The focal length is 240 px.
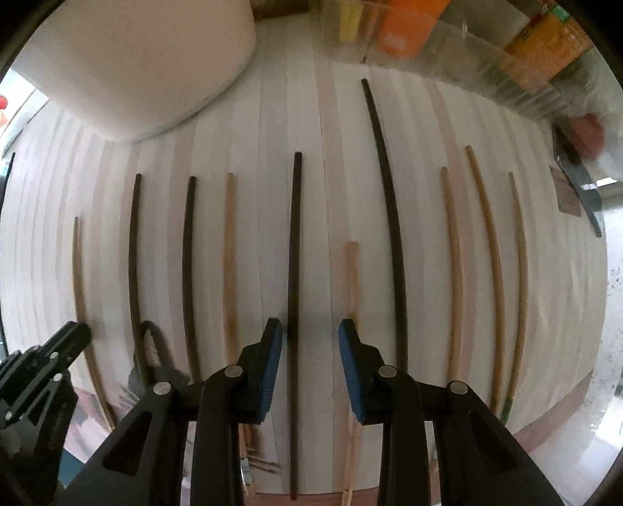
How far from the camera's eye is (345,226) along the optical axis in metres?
0.126

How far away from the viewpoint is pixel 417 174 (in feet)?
0.425

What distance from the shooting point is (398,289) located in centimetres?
12.5

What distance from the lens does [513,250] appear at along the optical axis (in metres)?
0.135

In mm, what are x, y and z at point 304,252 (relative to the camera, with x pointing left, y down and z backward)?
(9, -5, -124)

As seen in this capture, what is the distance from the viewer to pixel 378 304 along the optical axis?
0.124m

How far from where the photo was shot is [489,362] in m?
0.130

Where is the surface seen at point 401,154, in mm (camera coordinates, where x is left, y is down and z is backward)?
(-49, -65, -130)

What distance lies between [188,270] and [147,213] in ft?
0.166

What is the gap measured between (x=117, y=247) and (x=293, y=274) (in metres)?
0.124

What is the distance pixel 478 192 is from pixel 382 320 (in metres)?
0.108

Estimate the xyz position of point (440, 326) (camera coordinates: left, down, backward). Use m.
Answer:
(-0.070, 0.038, -0.126)

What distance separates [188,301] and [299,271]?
0.217 feet

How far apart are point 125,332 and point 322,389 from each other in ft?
0.443

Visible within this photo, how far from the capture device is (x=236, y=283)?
0.395 ft

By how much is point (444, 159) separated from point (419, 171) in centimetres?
2.3

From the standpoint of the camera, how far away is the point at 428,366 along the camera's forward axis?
0.126 metres

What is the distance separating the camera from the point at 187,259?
120 millimetres
